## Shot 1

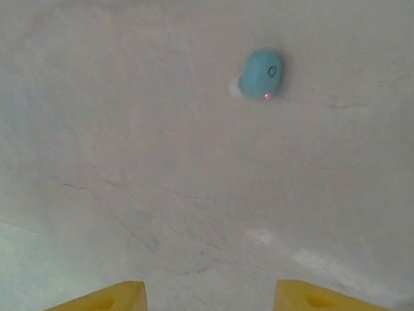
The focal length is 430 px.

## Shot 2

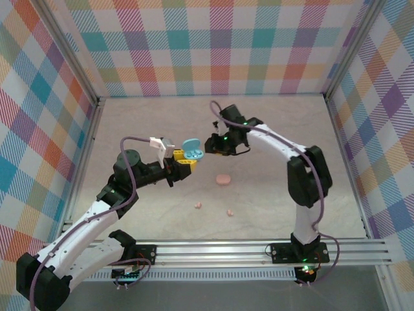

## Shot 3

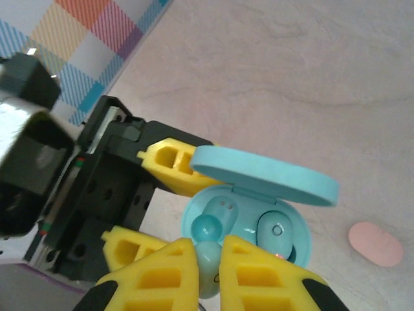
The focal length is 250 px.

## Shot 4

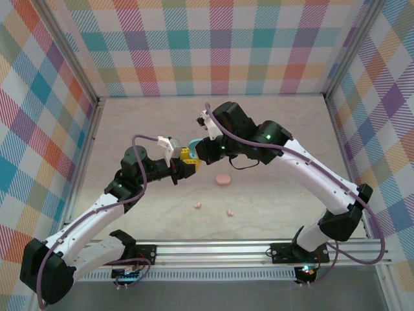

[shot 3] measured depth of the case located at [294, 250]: 10.5 centimetres.
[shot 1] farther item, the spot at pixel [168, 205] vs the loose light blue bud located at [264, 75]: The spot at pixel [168, 205].
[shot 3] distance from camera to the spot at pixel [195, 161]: 9.5 centimetres.
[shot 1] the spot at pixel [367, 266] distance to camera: 18.3 centimetres.
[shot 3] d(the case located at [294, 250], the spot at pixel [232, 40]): 47.4 centimetres.
